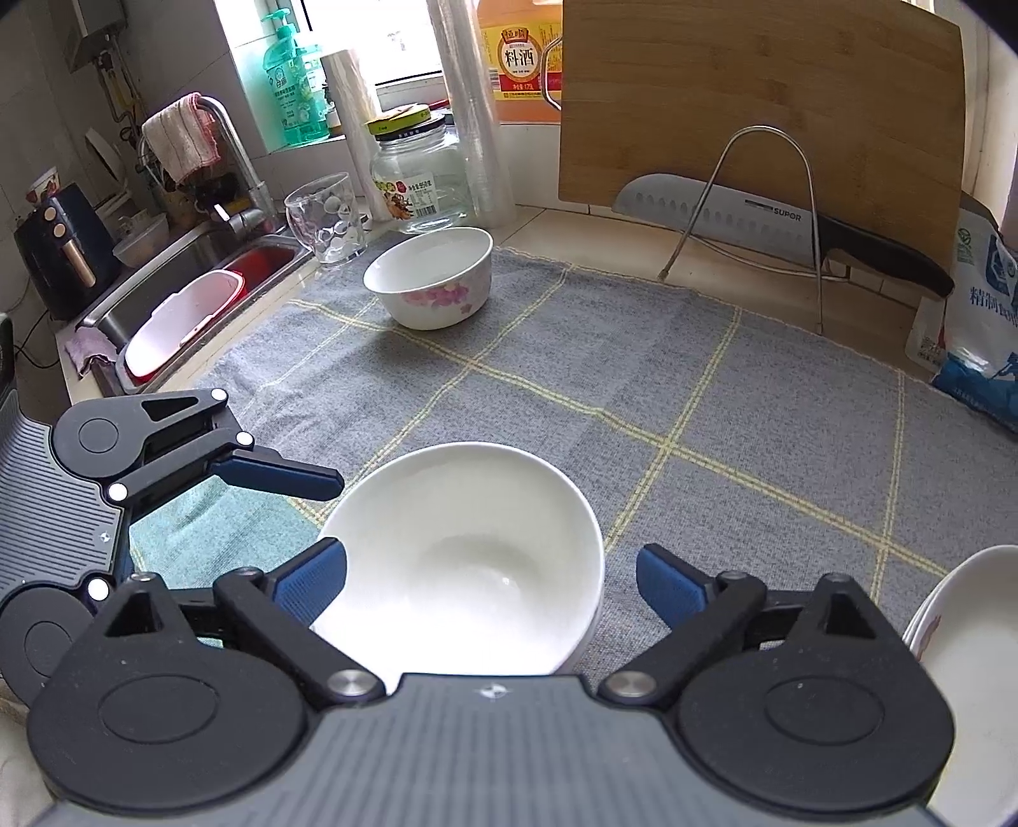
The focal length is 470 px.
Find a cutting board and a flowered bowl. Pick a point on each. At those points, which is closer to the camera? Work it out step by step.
Cutting board: pixel (648, 96), depth ≈ 30.1 cm
Flowered bowl: pixel (429, 268), depth ≈ 40.8 cm
Depths: 30.1 < 40.8
Closer to the camera: cutting board
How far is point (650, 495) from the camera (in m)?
0.251
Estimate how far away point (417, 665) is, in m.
0.145
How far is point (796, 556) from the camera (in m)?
0.207
